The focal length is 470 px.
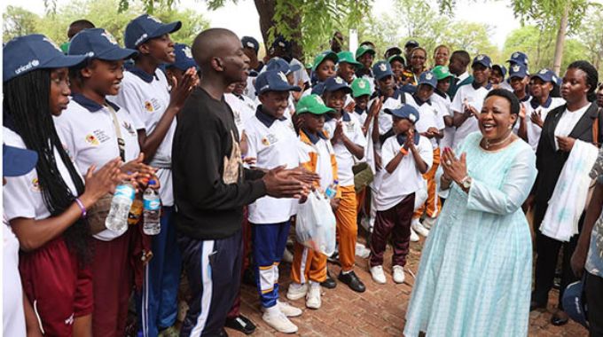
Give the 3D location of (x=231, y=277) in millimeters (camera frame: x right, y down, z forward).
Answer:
(-409, 638, 2754)

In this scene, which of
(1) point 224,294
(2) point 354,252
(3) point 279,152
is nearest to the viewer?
(1) point 224,294

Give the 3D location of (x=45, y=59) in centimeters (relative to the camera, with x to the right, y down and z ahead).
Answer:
(-114, -49, 210)

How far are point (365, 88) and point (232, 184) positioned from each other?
288 centimetres

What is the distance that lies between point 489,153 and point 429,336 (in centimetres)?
134

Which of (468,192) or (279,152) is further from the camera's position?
(279,152)

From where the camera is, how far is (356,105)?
17.5 feet

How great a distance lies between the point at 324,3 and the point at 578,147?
9.20 ft

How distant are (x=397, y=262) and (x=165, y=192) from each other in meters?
2.73

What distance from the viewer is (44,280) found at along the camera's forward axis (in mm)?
2143

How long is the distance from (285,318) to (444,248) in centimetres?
141

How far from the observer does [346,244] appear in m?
4.58

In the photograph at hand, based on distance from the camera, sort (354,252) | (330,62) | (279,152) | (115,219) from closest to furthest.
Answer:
1. (115,219)
2. (279,152)
3. (354,252)
4. (330,62)

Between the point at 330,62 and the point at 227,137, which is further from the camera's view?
the point at 330,62

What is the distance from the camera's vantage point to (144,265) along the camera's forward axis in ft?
10.1

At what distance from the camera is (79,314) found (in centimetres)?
248

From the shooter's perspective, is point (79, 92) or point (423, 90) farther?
point (423, 90)

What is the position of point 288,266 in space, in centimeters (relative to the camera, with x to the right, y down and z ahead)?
(-14, 104, 498)

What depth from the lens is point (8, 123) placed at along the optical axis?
2047 millimetres

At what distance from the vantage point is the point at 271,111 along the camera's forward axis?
370cm

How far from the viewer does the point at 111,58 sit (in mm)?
2639

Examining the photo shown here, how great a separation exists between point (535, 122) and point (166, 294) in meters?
3.99

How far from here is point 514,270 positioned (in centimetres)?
310
